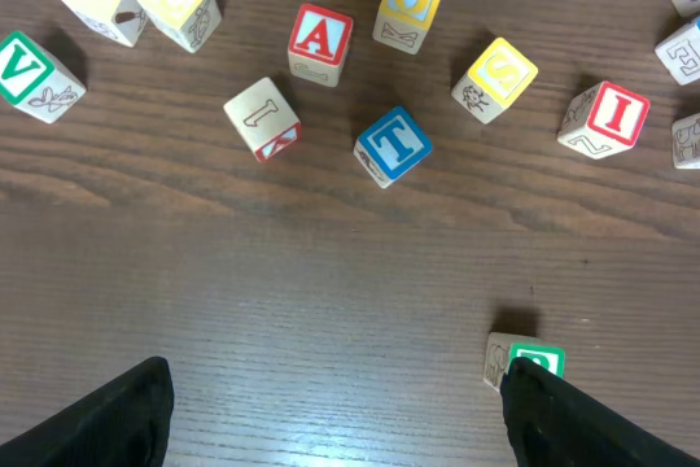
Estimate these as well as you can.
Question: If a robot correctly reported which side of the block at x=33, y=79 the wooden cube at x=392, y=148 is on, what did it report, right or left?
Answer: right

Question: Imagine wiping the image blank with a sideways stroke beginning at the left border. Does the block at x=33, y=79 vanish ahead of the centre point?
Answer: yes

